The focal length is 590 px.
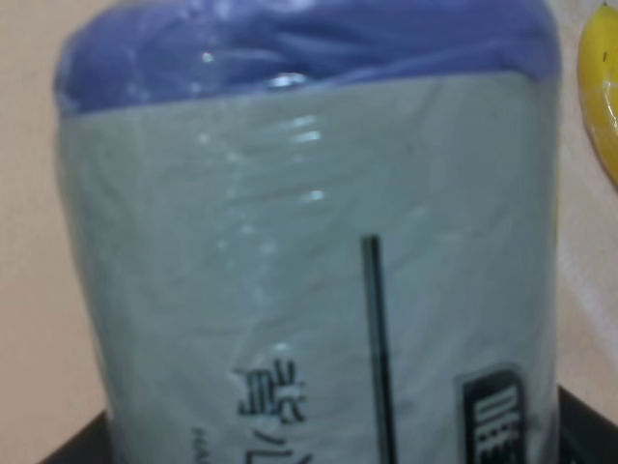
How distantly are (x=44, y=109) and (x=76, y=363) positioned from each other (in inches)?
6.78

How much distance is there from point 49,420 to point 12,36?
26.4 centimetres

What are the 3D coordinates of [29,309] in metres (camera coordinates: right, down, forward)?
(-0.165, 0.045, 0.348)

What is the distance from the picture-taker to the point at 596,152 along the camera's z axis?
1.355ft

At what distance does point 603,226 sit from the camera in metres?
0.39

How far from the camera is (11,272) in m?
0.36

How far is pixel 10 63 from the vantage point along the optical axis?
1.334 ft

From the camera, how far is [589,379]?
351mm

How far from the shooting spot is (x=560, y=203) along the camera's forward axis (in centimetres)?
39.6

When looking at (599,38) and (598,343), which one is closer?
(598,343)

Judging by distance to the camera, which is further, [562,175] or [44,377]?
[562,175]

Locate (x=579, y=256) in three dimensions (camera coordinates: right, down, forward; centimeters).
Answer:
(17.3, 1.5, 38.2)

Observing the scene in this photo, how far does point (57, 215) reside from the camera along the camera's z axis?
1.215 ft

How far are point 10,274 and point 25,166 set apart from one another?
7.2cm

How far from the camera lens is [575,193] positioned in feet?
1.31

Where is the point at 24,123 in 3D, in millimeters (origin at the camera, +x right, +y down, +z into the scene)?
(-188, -72, 391)

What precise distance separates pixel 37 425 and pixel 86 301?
0.07 meters

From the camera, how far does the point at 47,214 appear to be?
37.0 centimetres

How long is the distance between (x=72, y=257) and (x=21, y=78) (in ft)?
0.45

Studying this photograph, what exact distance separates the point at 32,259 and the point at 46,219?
2.6 centimetres

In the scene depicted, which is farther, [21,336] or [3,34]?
[3,34]
